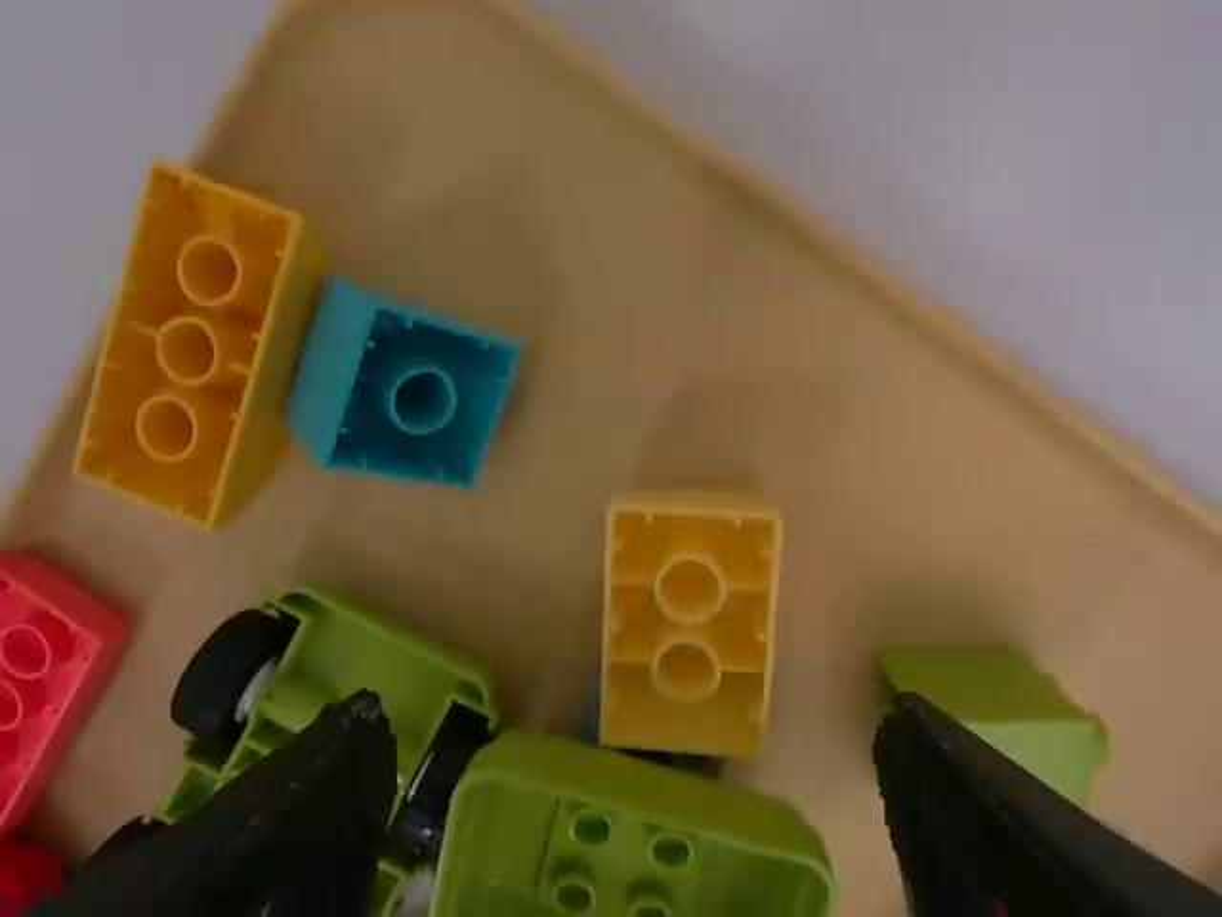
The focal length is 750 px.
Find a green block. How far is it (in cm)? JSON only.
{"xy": [986, 686], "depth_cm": 14.2}
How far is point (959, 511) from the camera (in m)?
0.155
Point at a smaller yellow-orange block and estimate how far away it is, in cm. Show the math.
Location: (694, 558)
Edge pixels: (604, 617), (772, 629)
Size in pixels = √((772 - 604)² + (629 - 617)²) = 168 px
True size ≈ 3.2 cm
Depth = focal length · true size / size in pixels = 750 · 3.2 / 168 = 14.3 cm
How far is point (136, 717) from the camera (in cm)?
18.6
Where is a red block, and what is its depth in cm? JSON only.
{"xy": [62, 639], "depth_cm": 17.4}
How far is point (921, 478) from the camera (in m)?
0.155
